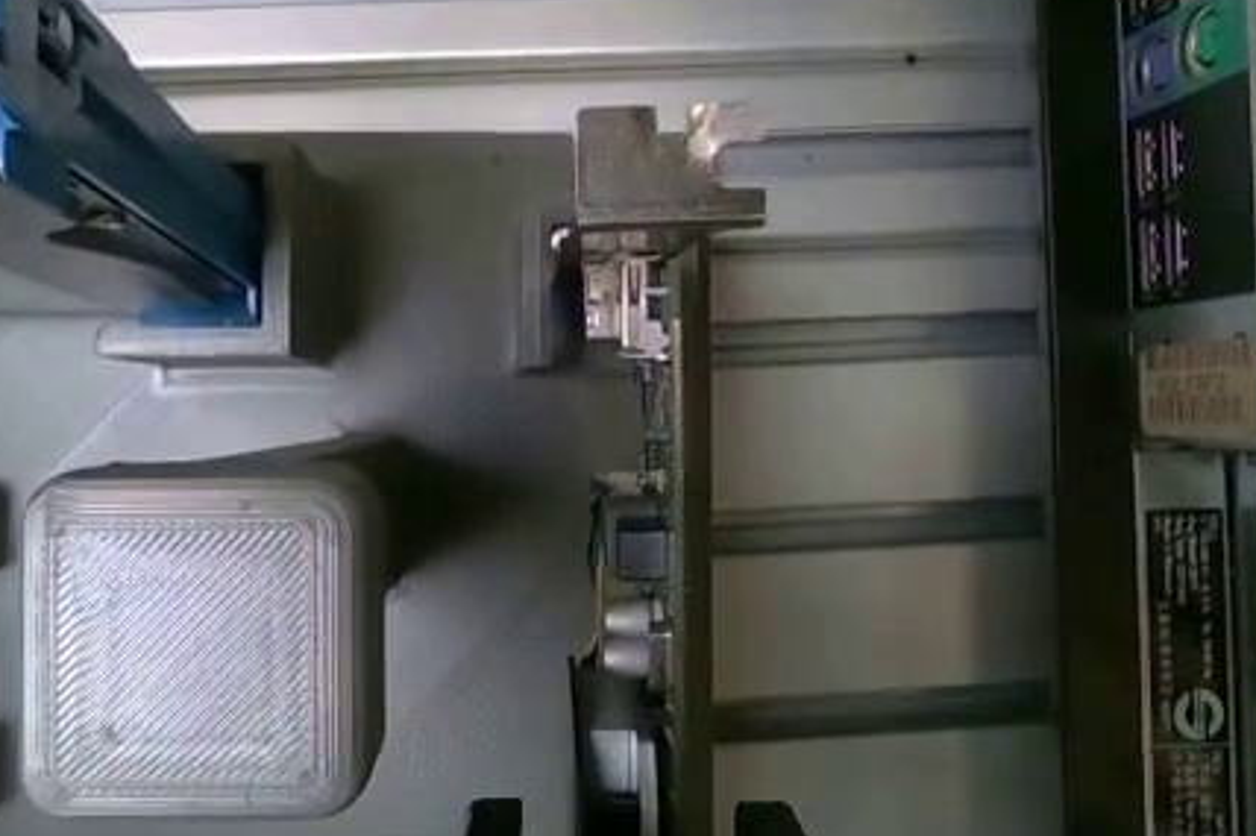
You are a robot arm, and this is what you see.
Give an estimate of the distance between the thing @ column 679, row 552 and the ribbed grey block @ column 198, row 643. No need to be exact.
83 millimeters.

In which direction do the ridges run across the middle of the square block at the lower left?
Diagonally

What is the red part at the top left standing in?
The part at the top left is blue, not red, and it stands in a grey holder.

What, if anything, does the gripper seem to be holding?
It seems to be holding a circuit board, seen edge-on, with a metal bracket at its far end.

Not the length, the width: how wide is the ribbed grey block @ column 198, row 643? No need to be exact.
29 millimeters.

